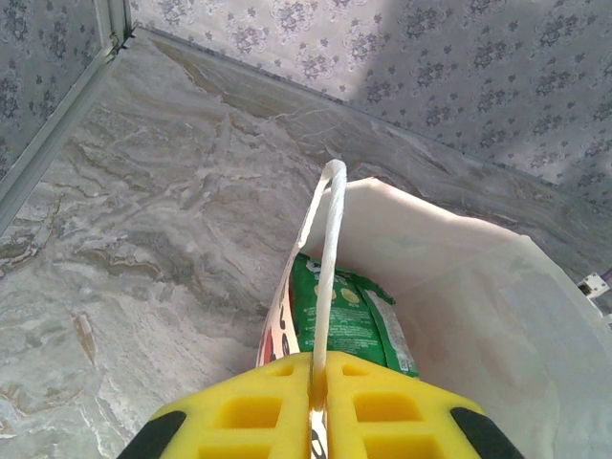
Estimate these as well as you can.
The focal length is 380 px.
What is the true 3D distance from the spot at (52, 223) to the spot at (39, 346)? Reply in plain English.
=> As the crow flies, the spot at (52, 223) to the spot at (39, 346) is 5.1 inches.
What is the true 3D distance from the spot at (180, 136) to the spot at (515, 28)? Reply in plain English.
=> As the crow flies, the spot at (180, 136) to the spot at (515, 28) is 19.2 inches.
What is the true 3D distance from the spot at (46, 81) to the spot at (202, 172)? Reply in plain English.
=> As the crow flies, the spot at (46, 81) to the spot at (202, 172) is 9.2 inches.
how about the spot at (39, 346), is it farther than 23 inches from the camera
Answer yes or no.
=> No
please estimate depth for the spot at (46, 81)
Reply in plain English.
=> Seen from the camera, the spot at (46, 81) lies at a depth of 18.9 inches.
Which is nearer in depth, the spot at (515, 28) or the spot at (52, 223)? Reply in plain English.
=> The nearer to the camera, of the spot at (515, 28) and the spot at (52, 223), is the spot at (52, 223).
please estimate depth for the spot at (180, 136)
Reply in plain English.
=> The spot at (180, 136) appears at a camera distance of 19.9 inches.
